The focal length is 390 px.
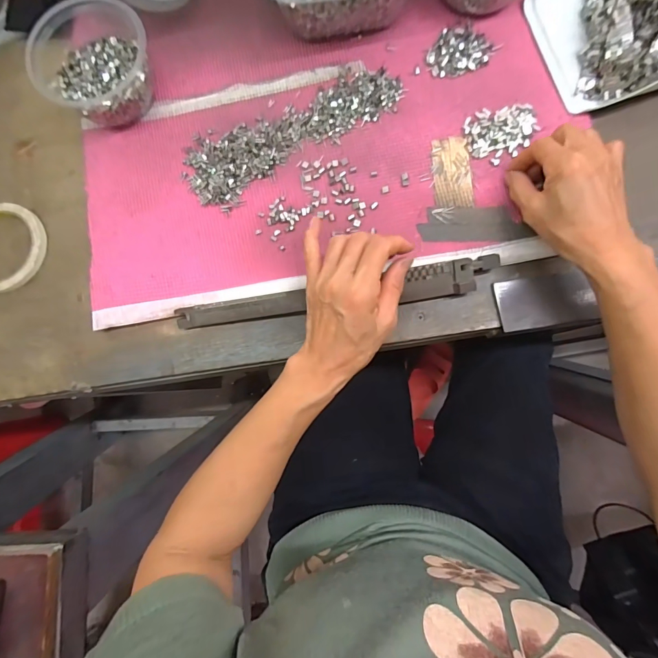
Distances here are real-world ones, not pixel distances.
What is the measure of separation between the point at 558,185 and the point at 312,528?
0.428 metres

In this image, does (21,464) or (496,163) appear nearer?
(496,163)

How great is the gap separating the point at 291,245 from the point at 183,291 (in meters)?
0.120

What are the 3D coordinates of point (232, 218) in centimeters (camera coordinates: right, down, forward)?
(-10.0, -11.4, 39.7)

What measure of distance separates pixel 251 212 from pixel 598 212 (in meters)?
0.305

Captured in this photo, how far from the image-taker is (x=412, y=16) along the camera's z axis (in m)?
0.417

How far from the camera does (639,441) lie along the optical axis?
0.323 metres

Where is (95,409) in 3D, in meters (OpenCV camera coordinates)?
(-0.650, 0.223, 1.064)

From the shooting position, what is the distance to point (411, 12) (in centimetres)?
41.8

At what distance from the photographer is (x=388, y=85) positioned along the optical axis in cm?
40.1

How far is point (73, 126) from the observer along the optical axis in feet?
1.407

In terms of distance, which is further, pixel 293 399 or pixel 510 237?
pixel 510 237

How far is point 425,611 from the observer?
10.27 inches

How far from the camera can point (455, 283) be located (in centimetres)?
36.9

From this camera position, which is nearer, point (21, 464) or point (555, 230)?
point (555, 230)

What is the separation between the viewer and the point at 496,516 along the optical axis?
0.471 m

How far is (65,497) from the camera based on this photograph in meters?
0.993

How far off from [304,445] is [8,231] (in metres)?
0.449

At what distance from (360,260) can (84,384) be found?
0.312 m

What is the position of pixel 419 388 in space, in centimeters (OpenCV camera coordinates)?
(23.9, 15.7, 103.8)

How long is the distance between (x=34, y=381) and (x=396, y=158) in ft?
1.436

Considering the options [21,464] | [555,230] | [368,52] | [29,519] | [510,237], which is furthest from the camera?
[29,519]

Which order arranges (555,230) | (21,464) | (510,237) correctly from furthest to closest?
(21,464) > (510,237) > (555,230)
